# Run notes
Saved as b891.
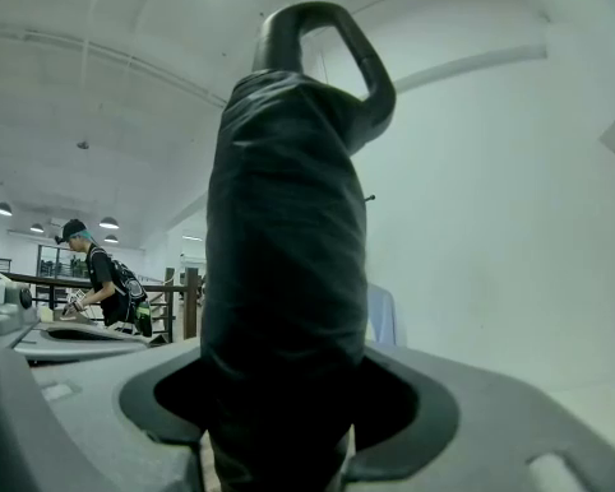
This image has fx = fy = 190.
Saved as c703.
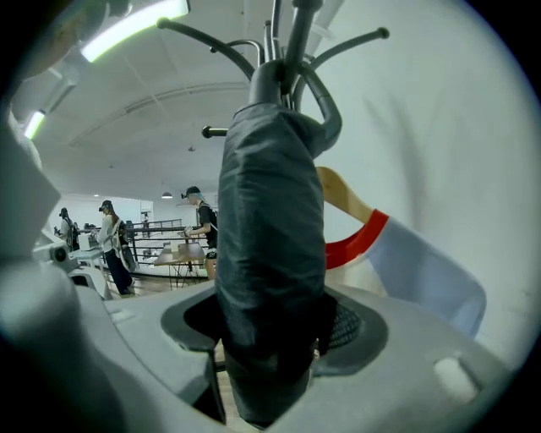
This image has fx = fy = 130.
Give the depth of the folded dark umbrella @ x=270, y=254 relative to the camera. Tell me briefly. Roughly 0.06 m from the viewpoint.
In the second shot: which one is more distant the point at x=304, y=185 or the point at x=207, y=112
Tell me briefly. the point at x=207, y=112
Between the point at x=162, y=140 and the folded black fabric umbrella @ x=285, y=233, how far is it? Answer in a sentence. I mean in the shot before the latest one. My estimate is 4.29 m.
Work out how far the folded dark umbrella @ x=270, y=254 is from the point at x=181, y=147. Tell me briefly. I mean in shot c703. Just about 4.63 m.
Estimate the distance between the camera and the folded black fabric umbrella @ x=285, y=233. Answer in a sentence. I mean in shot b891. Its depth is about 0.06 m.
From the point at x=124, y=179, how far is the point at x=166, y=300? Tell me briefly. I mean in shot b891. Best guess: 3.17 m.
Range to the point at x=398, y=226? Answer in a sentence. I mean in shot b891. Its depth is about 0.81 m.
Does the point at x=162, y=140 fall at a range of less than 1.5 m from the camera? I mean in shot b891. Nope.
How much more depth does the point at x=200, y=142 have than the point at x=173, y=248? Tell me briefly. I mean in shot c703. 1.65 m farther.
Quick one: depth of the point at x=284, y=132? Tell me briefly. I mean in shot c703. Estimated at 0.07 m.
